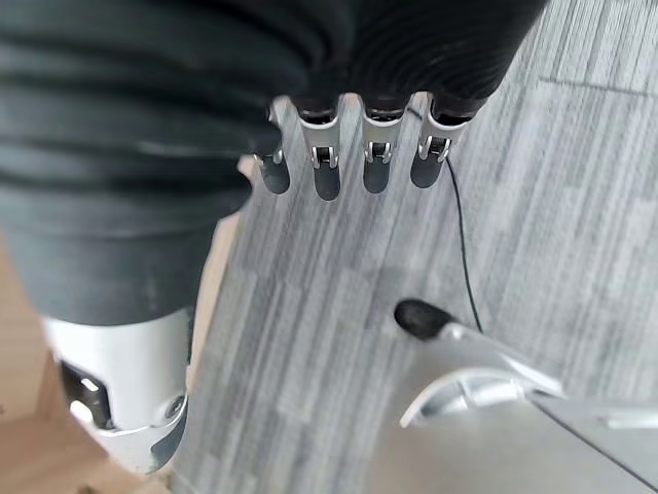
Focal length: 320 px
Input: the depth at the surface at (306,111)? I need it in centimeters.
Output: about 11.8 cm
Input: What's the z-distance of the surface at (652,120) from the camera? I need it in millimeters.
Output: about 532 mm
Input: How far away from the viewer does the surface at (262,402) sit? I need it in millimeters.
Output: about 712 mm
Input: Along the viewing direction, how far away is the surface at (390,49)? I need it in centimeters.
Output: about 6.7 cm
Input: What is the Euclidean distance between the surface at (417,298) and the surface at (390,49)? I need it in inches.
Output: about 23.4 in
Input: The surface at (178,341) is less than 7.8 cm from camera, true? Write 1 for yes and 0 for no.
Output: 1
